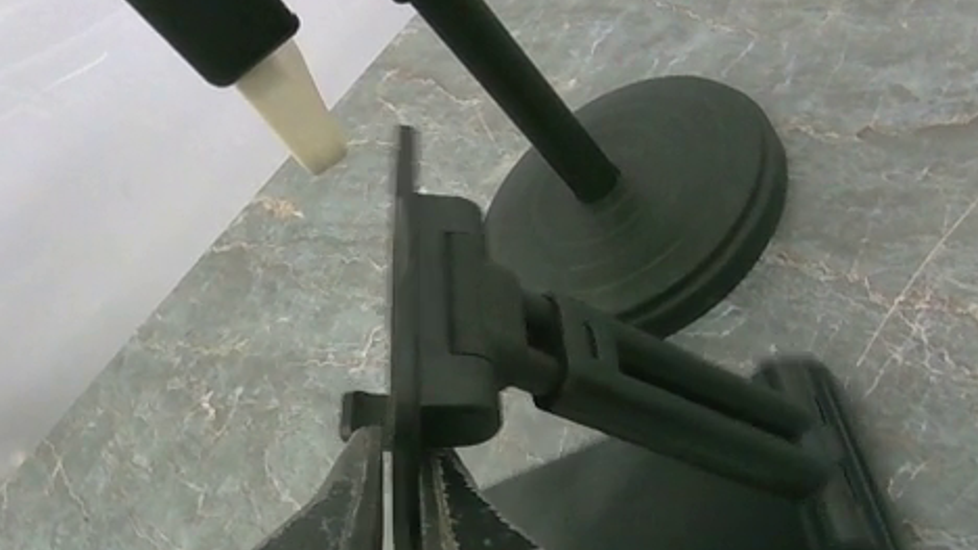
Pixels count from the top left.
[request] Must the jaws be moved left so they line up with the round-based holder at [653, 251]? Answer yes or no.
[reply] no
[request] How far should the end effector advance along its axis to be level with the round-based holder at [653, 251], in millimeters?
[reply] Around 105 mm forward.
